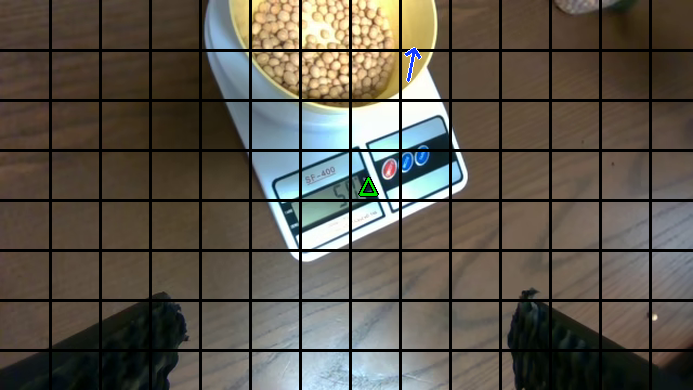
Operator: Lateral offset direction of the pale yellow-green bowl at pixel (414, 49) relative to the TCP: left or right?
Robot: right
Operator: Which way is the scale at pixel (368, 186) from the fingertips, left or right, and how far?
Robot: right by 1.4 cm
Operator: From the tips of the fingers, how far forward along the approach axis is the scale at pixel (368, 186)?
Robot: 16.3 cm
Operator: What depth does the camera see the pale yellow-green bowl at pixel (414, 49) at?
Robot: 22.3 cm
